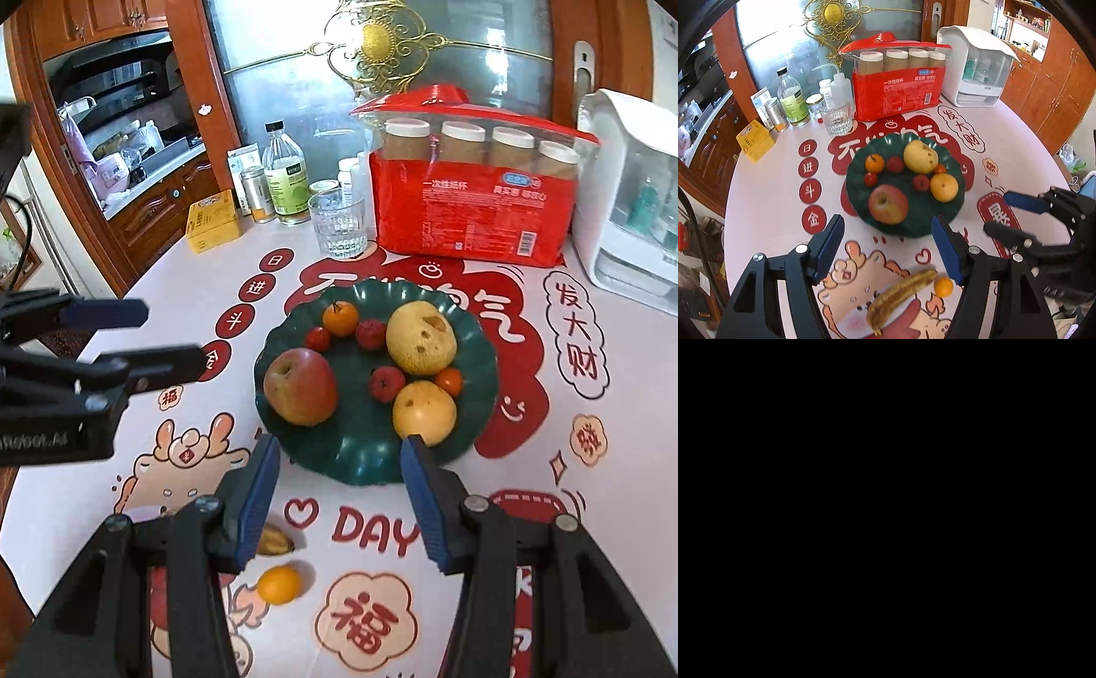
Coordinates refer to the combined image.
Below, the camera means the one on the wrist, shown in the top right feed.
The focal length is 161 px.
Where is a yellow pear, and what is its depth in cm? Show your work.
Position in the image: (920, 156)
Endpoints: (905, 147), (934, 168)
Size in the image = sqrt((934 - 905)^2 + (168 - 147)^2) = 36 px
Actual size: about 7.1 cm
Depth = focal length * actual size / size in the image = 161 * 7.1 / 36 = 31.8 cm
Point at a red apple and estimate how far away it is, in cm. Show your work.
Position in the image: (888, 205)
Endpoints: (870, 196), (906, 214)
Size in the image = sqrt((906 - 870)^2 + (214 - 196)^2) = 40 px
Actual size: about 6.6 cm
Depth = focal length * actual size / size in the image = 161 * 6.6 / 40 = 26.6 cm
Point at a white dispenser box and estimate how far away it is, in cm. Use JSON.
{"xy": [978, 68], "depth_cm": 37.3}
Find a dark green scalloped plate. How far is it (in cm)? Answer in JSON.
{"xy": [861, 193], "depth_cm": 30.2}
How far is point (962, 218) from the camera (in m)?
0.290
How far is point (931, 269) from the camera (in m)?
0.240
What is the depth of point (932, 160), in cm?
29.3
